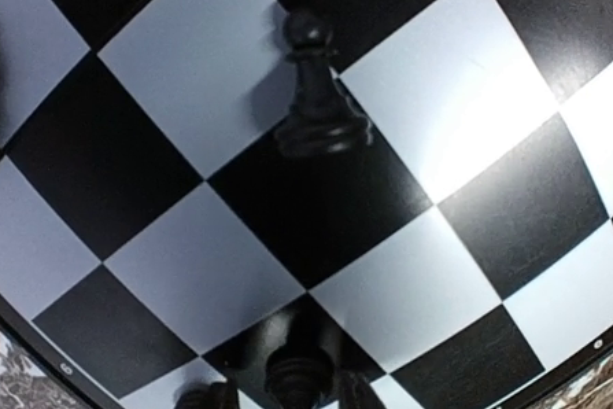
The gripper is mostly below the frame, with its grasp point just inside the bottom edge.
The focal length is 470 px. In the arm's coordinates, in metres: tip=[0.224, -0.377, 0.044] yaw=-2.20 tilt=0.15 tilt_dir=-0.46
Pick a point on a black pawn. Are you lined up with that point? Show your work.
Black pawn: pixel (321, 126)
Where the gripper would land: (288, 399)
Offset right in the picture ≈ 0.006 m
Offset up in the picture ≈ 0.061 m
Picture right, in the arm's axes = (cos(yaw), sin(yaw)) = (cos(-2.20), sin(-2.20)) = (-0.589, -0.808)
Picture up, in the arm's axes = (-sin(yaw), cos(yaw)) = (0.808, -0.589)
Move = offset right × picture right + offset up × picture up = 0.006 × (-0.589, -0.808) + 0.061 × (0.808, -0.589) = (0.046, -0.041) m
Target = tip + move = (0.224, -0.377) + (0.046, -0.041) = (0.270, -0.418) m
Distance to move = √(0.046² + (-0.041)²) = 0.062 m
Lined up (within 0.02 m)? 0.062 ≥ 0.02, so no
